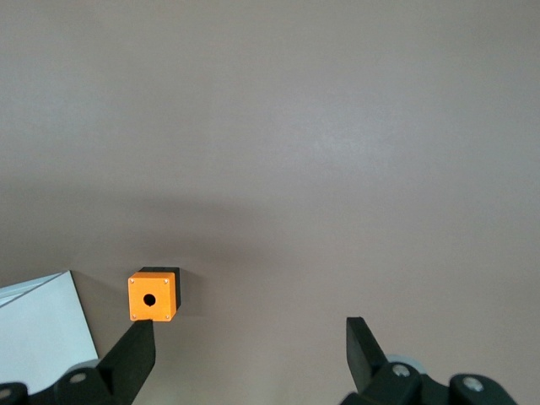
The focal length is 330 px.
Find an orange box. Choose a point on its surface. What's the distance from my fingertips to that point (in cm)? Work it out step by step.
Where the fingertips would meet: pixel (250, 322), depth ≈ 16.4 cm
Orange box: pixel (154, 286), depth ≈ 55.8 cm
Forward = object depth − fingertip depth = 55.8 − 16.4 = 39.4 cm
Right of the fingertips ≈ -19.0 cm
Down from the fingertips ≈ 8.2 cm
Straight-line distance = √(forward² + right² + down²) = √(39.4² + (-19.0)² + 8.2²) = 44.5 cm
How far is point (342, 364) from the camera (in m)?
0.636
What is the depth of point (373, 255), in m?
0.606
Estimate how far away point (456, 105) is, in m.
0.567
